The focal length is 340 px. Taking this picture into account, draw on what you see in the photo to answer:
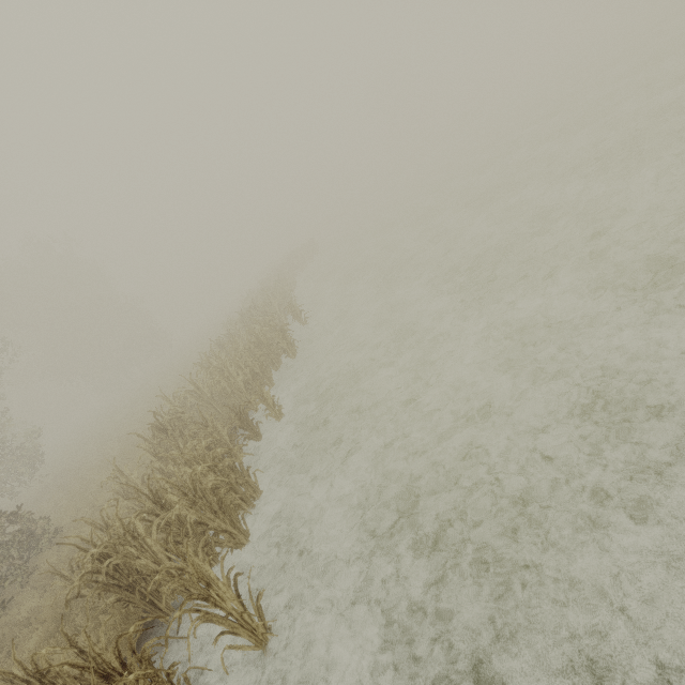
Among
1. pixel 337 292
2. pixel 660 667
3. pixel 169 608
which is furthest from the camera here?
pixel 337 292

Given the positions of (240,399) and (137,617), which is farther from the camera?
(240,399)

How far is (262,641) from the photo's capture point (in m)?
4.08

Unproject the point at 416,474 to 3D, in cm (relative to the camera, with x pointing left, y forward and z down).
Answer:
(-116, 534, 206)

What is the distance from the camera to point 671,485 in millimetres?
3371

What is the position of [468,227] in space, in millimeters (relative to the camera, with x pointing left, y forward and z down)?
(-5184, 14117, -4742)

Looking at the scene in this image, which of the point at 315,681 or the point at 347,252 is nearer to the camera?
the point at 315,681

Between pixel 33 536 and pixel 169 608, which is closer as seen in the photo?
pixel 169 608

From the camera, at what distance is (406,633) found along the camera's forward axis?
11.9 feet

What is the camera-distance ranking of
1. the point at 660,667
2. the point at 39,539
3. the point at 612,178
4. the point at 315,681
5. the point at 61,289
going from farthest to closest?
the point at 61,289 > the point at 39,539 > the point at 612,178 > the point at 315,681 > the point at 660,667

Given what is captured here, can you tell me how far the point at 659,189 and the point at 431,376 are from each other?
21.7 ft

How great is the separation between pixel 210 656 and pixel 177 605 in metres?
1.44

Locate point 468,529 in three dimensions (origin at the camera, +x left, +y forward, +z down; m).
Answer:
(-1.54, 4.21, 2.29)

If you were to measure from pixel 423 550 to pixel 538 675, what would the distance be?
1.55 metres

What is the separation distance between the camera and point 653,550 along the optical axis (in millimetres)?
3082

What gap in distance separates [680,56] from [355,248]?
60.3 feet

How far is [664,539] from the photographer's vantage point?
3.10 metres

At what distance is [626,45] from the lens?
25.7 meters

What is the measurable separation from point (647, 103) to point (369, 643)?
1861cm

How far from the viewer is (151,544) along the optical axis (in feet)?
16.9
